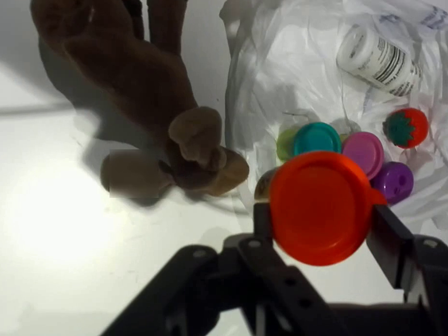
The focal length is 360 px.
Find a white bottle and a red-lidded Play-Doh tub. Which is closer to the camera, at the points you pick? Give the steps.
White bottle: pixel (380, 60), depth: about 35.2 cm
Red-lidded Play-Doh tub: pixel (321, 209), depth: about 15.9 cm
Depths: 15.9 < 35.2
Answer: red-lidded Play-Doh tub
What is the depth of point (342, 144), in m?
0.34
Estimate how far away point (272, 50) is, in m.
0.35
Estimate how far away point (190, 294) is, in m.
0.10
